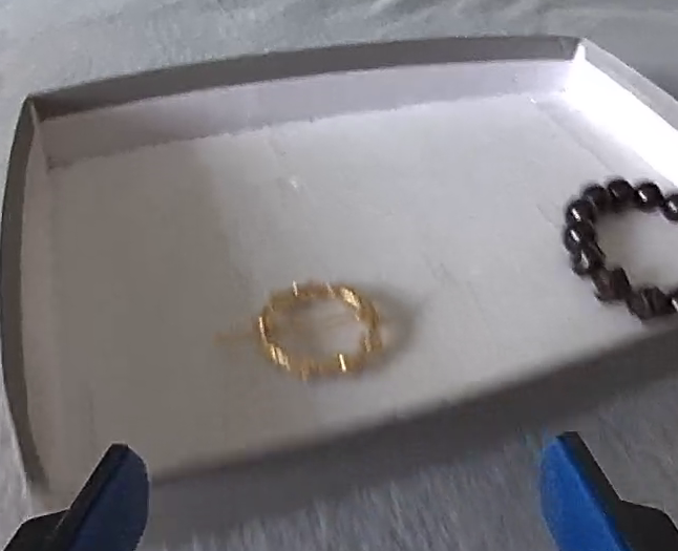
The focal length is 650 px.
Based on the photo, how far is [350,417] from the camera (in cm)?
18.3

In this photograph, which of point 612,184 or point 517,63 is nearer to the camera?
point 612,184

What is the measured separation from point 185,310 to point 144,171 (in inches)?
3.36

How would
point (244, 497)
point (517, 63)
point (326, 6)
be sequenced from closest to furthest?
point (244, 497), point (517, 63), point (326, 6)

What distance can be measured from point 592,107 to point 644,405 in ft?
0.66

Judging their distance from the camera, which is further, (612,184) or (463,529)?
(612,184)

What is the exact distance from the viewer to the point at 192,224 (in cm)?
24.3

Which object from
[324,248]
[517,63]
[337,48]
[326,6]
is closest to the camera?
[324,248]

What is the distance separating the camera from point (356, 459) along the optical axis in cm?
14.8

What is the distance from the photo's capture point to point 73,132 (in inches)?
10.27

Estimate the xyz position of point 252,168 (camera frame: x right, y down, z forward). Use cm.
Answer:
(-3.7, -4.6, 27.2)

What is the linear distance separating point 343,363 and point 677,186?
0.669 ft

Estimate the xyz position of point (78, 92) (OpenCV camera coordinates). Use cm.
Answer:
(-11.1, -7.8, 25.2)

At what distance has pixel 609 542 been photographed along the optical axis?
3.14 inches

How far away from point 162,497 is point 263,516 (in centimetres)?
3.5

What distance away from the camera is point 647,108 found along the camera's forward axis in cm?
30.1

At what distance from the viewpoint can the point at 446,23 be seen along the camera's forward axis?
0.44m

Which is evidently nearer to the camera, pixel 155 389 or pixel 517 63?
pixel 155 389

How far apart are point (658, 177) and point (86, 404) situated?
0.27 metres

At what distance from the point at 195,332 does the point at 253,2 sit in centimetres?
32.1

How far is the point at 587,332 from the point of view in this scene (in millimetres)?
213

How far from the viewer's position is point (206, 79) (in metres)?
0.27

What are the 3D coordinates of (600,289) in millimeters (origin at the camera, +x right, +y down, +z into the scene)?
(94, 5, 221)
